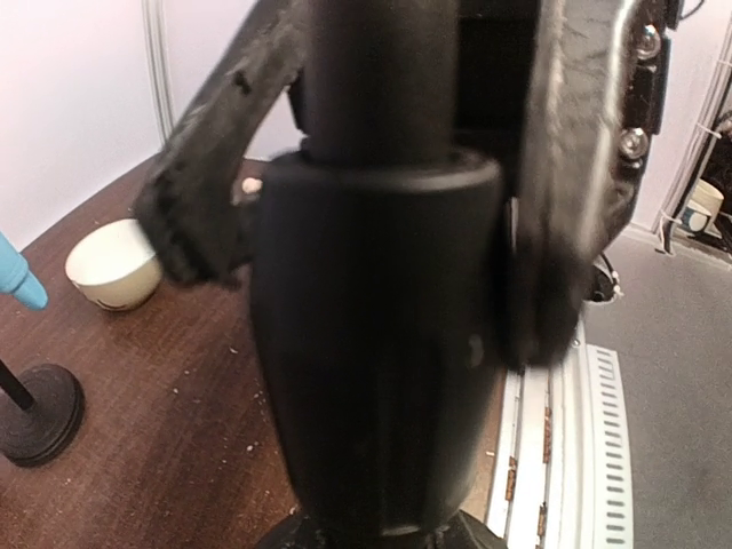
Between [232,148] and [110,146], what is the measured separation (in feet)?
2.507

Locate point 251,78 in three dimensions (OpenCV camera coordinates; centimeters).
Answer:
(-2.3, -3.8, 6.2)

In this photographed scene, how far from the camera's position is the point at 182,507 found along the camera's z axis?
0.226 metres

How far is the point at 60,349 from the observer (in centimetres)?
31.4

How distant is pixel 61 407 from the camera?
0.823ft

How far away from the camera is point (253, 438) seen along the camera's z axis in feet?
0.912

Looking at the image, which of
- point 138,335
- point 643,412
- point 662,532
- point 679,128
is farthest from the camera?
point 679,128

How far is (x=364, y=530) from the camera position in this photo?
0.202 ft

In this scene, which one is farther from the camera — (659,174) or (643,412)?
(659,174)

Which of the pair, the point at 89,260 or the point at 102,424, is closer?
the point at 102,424

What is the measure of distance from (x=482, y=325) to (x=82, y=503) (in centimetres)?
33.7

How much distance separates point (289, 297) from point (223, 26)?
0.767m

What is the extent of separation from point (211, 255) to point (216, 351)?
1.016 ft

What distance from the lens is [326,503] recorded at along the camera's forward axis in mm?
60

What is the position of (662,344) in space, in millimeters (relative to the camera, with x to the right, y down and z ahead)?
(344, 71, 370)

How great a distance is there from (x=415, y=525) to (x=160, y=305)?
0.397 m

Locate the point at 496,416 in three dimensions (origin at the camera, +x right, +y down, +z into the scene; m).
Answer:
(0.104, 0.112, 0.306)

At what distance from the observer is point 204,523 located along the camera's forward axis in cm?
22.0

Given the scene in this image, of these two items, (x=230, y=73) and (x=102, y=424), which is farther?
(x=102, y=424)

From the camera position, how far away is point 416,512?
0.198 feet

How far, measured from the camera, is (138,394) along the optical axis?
293 mm

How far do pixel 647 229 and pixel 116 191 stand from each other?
37.62 inches

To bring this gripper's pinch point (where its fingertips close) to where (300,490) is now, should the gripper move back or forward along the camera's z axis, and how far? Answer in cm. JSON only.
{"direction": "back", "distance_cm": 3.1}

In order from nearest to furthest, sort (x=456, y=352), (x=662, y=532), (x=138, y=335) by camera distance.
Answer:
1. (x=456, y=352)
2. (x=662, y=532)
3. (x=138, y=335)

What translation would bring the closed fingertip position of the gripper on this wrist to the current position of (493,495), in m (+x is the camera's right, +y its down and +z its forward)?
(0.088, 0.106, 0.160)

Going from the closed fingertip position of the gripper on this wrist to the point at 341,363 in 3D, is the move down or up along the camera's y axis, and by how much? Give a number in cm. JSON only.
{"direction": "up", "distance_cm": 4.3}

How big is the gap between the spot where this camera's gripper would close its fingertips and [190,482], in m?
0.227
